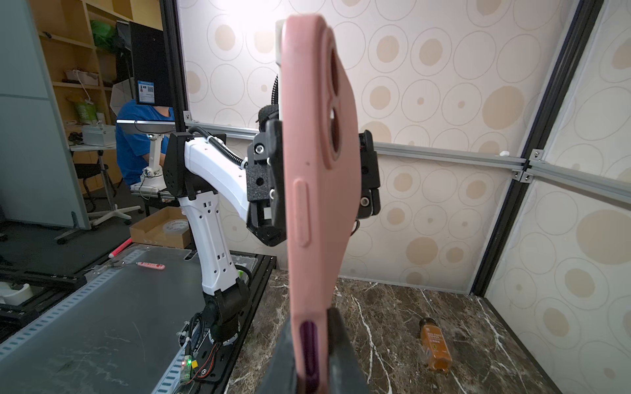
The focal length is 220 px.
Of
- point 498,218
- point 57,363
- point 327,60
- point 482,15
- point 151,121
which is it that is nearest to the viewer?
point 327,60

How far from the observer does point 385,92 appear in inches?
24.74

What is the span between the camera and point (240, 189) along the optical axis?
31.5 centimetres

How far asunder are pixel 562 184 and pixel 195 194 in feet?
2.804

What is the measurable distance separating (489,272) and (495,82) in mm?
557

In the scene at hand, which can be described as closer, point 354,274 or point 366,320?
point 366,320

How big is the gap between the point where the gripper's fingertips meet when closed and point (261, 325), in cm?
56.1

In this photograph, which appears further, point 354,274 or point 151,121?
point 151,121

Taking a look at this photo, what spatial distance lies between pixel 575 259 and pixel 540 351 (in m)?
0.240

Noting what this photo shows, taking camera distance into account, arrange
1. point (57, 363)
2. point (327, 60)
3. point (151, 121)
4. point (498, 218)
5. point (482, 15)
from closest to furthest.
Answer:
point (327, 60) < point (57, 363) < point (482, 15) < point (498, 218) < point (151, 121)

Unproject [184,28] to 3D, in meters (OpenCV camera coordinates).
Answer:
(-0.365, -0.434, 0.615)

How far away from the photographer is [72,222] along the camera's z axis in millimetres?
2086

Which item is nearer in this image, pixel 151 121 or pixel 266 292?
pixel 266 292

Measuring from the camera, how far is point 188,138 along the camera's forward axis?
0.370 metres

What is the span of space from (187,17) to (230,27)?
0.119m

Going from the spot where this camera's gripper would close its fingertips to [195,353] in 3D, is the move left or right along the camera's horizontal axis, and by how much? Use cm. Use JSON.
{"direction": "left", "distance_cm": 26.1}

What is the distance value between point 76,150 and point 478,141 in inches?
115.21

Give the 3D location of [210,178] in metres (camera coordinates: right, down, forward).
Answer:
(-0.164, -0.024, 0.347)

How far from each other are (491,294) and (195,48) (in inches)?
46.08

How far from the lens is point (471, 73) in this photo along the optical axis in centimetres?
59.8

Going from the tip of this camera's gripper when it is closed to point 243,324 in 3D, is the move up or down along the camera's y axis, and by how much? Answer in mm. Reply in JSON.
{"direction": "down", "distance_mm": 257}

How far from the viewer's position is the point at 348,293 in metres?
0.695

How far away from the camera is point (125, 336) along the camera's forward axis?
1.671 ft

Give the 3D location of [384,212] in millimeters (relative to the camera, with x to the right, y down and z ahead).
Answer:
(229, 58, 739)

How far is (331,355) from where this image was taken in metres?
0.068

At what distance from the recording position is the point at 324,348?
6.2 cm

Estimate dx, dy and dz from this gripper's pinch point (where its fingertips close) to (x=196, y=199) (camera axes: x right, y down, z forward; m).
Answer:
(-0.217, -0.043, 0.311)
